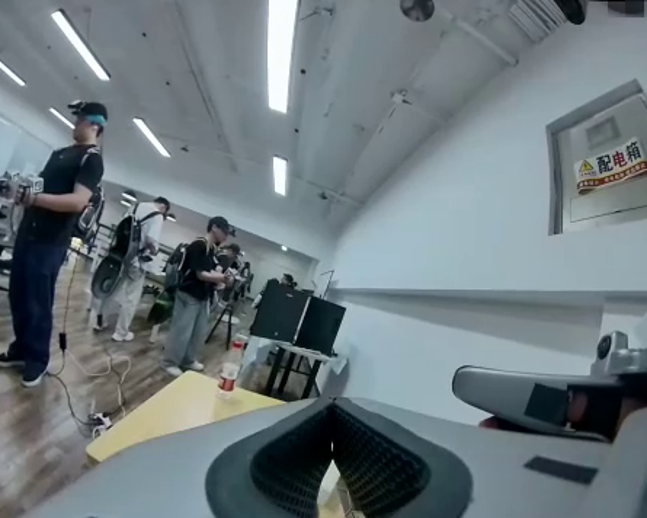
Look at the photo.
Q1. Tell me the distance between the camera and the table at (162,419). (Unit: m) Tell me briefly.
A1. Somewhere near 0.45 m.

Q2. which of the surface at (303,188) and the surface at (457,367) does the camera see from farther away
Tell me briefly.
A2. That would be the surface at (303,188).

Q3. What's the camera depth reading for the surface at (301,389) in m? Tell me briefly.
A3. It's roughly 2.51 m from the lens.

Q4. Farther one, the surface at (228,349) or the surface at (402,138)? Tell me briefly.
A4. The more distant is the surface at (228,349).

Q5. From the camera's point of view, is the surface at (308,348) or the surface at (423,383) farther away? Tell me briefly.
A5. The more distant is the surface at (308,348).

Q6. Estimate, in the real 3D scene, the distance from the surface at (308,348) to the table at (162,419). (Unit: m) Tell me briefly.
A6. Roughly 1.45 m.

